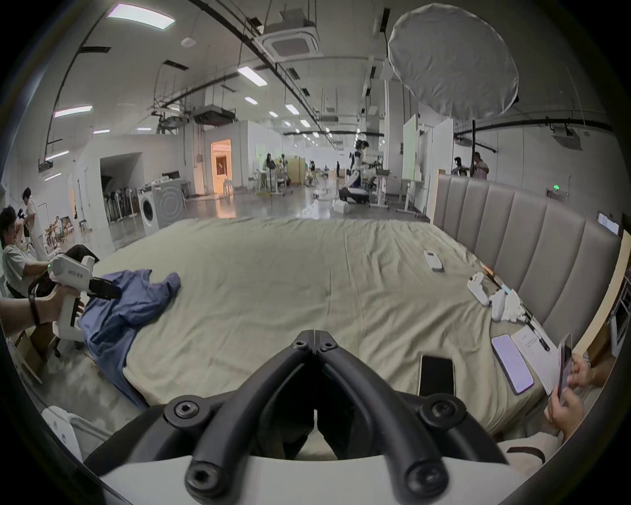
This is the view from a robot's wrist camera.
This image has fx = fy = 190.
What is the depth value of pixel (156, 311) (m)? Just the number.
0.35
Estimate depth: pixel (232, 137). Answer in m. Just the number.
5.96
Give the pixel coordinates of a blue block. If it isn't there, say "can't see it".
can't see it
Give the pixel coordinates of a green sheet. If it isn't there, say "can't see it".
(290, 280)
